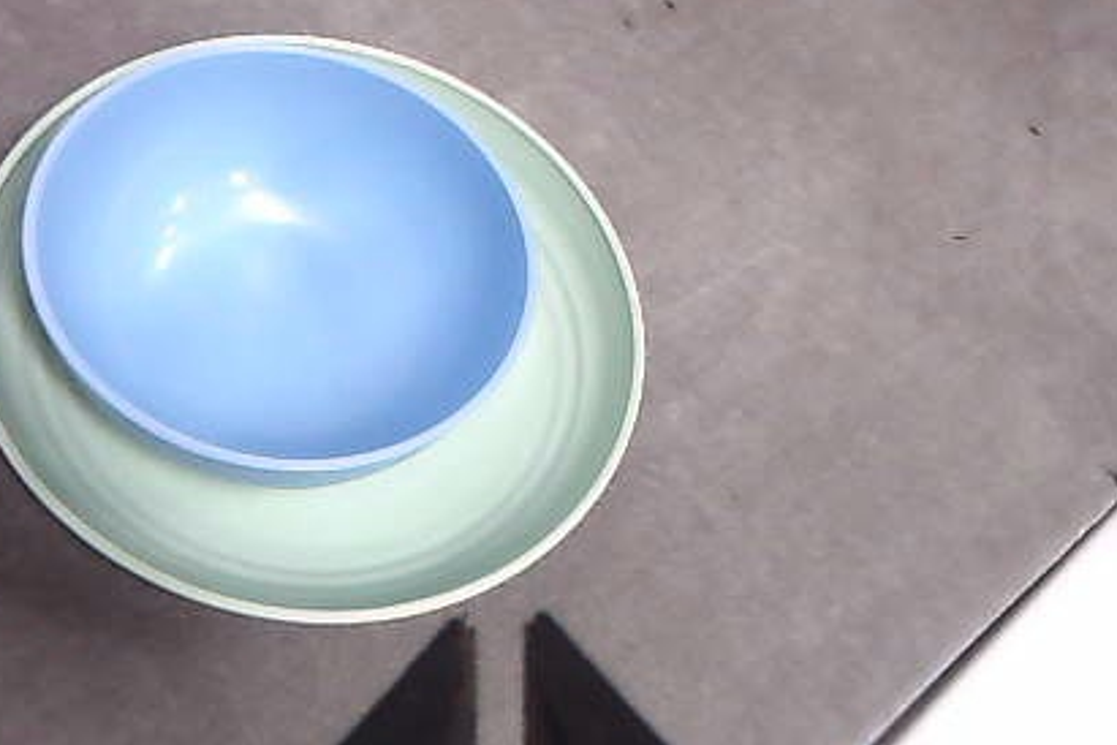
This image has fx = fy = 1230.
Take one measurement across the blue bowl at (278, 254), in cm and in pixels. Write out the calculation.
Real size ≈ 13.7 cm
Opposite edges: (51, 147), (500, 372)
Size in pixels = sqrt((500 - 51)^2 + (372 - 147)^2) = 502 px
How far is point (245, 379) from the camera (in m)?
0.372
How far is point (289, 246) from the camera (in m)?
0.399
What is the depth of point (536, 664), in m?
0.108
